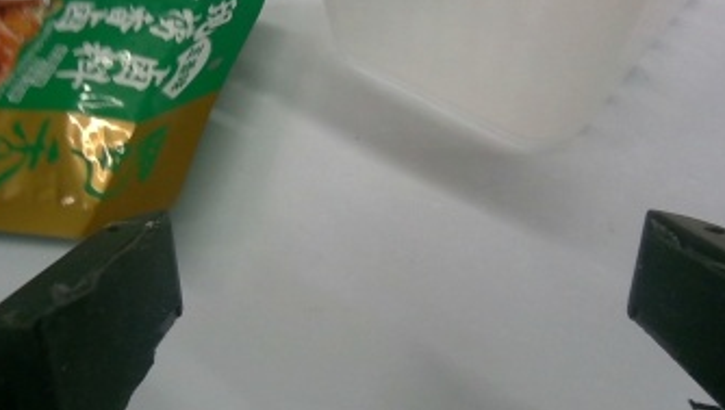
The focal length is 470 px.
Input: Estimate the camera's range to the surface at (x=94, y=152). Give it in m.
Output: Close to 0.202 m.
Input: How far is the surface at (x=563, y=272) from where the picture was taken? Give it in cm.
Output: I'd estimate 17.0 cm.
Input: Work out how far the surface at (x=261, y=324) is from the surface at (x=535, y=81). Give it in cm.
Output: Just about 13.0 cm.
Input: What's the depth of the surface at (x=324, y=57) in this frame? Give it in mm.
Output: It's 247 mm away.
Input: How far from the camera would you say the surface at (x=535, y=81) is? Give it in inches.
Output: Maybe 6.6 in.
